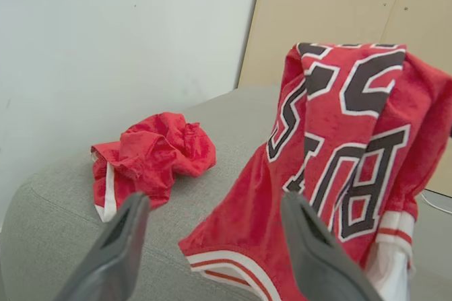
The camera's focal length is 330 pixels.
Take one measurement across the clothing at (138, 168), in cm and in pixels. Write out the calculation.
Actual span ~ 18.1 cm
Edge pixels: (94, 192), (205, 134)
Apparent span = sqrt((205 - 94)**2 + (192 - 134)**2) = 125 px
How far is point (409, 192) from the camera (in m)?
0.186
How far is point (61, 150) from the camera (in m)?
0.798
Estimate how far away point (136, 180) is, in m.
0.397
